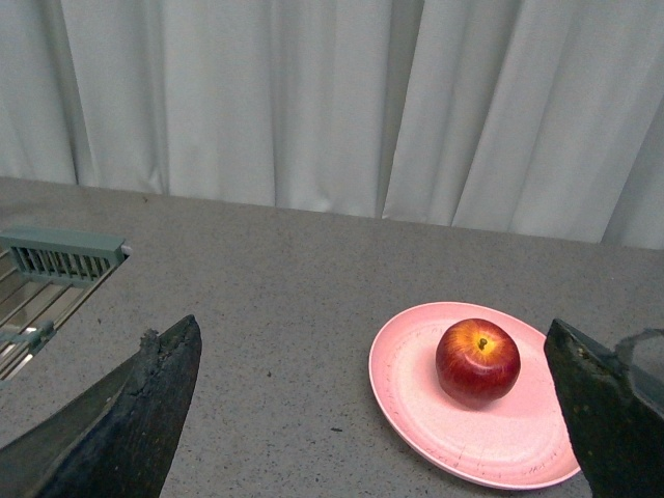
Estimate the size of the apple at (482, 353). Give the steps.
Physical span: about 8.3 cm
Opposite edges: (453, 398), (499, 328)
Apparent span = sqrt((499 - 453)^2 + (398 - 328)^2) = 84 px
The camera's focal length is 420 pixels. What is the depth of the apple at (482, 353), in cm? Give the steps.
Distance = focal length * physical span / apparent span = 420 * 8.3 / 84 = 41.5 cm
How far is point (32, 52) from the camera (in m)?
0.684
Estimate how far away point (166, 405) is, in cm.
8.2
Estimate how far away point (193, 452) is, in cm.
36.8
